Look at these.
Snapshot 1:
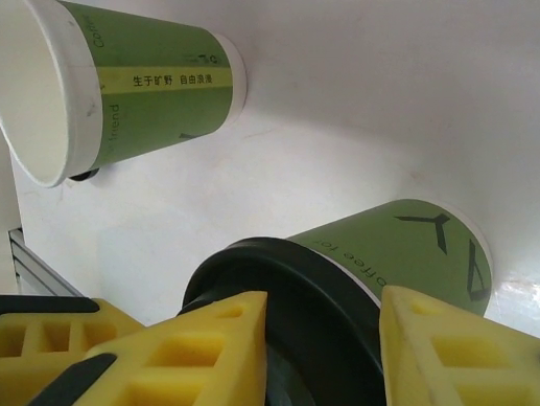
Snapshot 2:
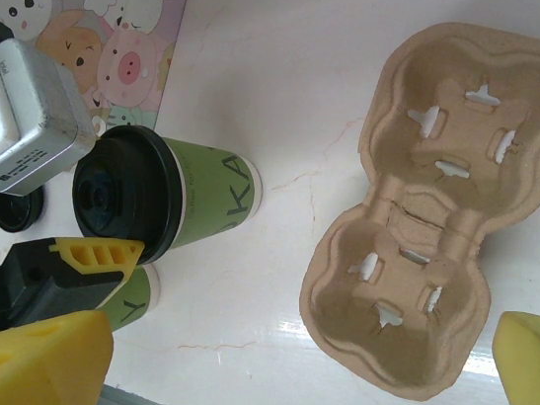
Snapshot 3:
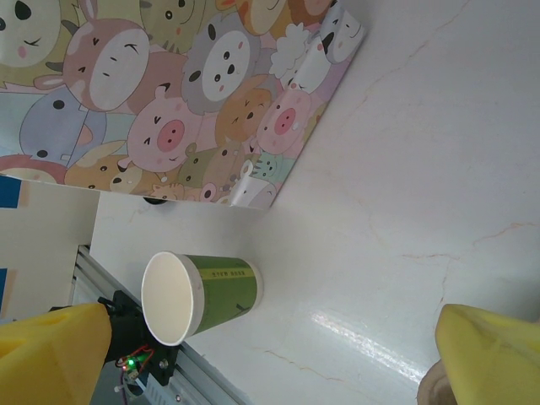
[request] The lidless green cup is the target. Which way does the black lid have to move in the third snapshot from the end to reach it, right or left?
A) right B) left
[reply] B)
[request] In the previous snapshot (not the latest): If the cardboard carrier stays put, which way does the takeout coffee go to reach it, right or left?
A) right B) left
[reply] A)
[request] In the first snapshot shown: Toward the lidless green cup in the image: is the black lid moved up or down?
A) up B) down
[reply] A)
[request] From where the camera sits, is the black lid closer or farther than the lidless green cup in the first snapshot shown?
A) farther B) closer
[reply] B)
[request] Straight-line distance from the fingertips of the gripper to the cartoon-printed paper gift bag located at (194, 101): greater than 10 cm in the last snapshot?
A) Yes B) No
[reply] A)
